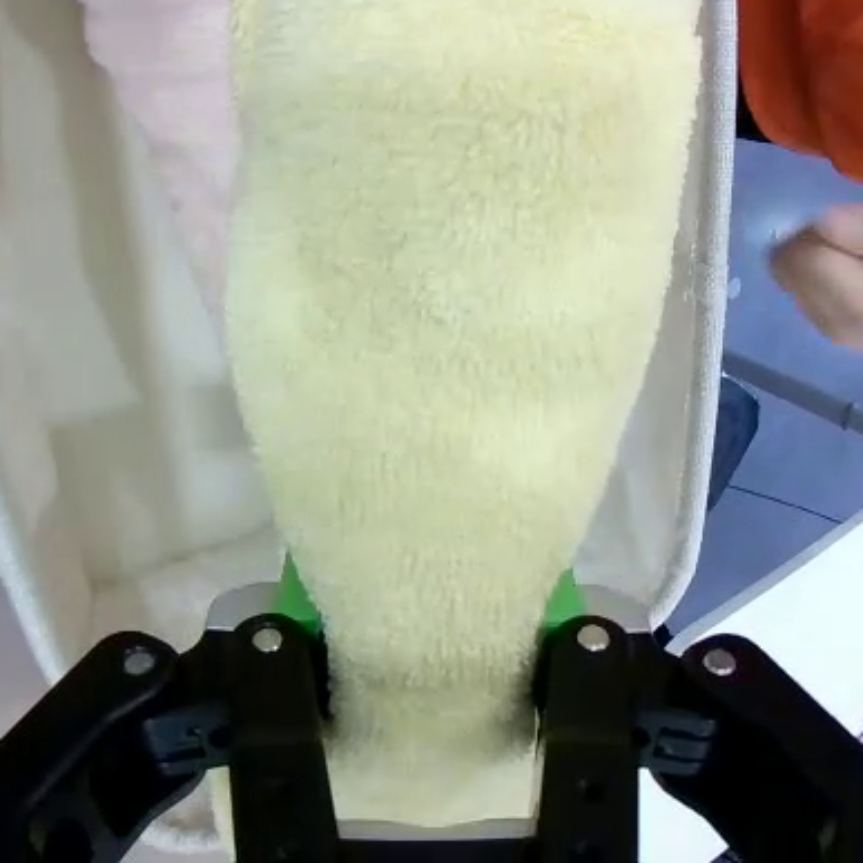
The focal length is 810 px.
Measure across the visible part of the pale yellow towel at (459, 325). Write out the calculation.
Actual span ≈ 6.4 cm
Edge pixels: (227, 313), (657, 337)
Span in pixels = sqrt((657 - 227)^2 + (337 - 313)^2) = 431 px
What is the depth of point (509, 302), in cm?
10.6
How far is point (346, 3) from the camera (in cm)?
9.7
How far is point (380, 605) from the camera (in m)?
0.113
